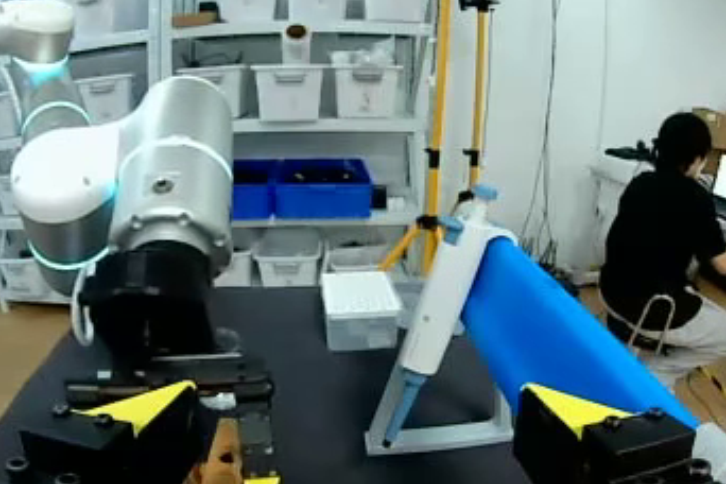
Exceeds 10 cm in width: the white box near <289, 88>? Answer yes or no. Yes.
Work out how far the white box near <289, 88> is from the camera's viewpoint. Close to 1700 mm.
